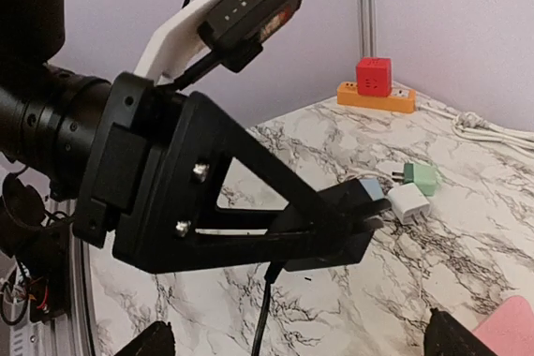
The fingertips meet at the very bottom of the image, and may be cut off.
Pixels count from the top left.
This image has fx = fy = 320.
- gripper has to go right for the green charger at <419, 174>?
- Yes
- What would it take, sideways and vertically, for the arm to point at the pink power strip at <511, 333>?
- 18.7 centimeters to the right and 12.6 centimeters down.
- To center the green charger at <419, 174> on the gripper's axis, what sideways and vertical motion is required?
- It's 17.1 centimeters to the right and 9.0 centimeters down in the gripper's frame.
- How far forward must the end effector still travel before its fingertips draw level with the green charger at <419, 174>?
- The green charger at <419, 174> is 30.9 centimeters ahead.
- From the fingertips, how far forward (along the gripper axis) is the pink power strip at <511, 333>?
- I'd say 6.9 centimeters.
